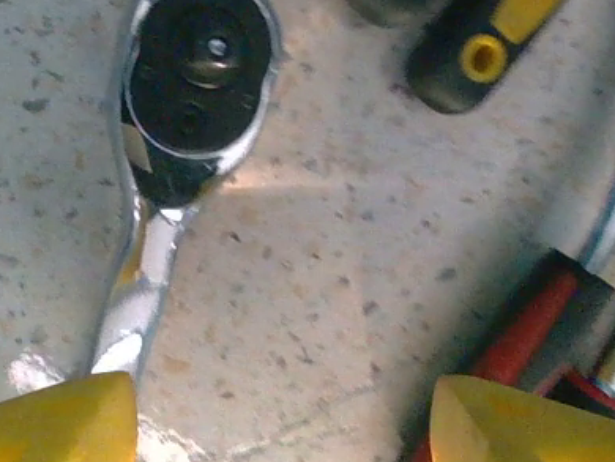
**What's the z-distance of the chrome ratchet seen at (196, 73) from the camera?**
10 cm.

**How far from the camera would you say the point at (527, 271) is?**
14 cm.

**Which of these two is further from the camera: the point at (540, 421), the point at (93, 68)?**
The point at (93, 68).

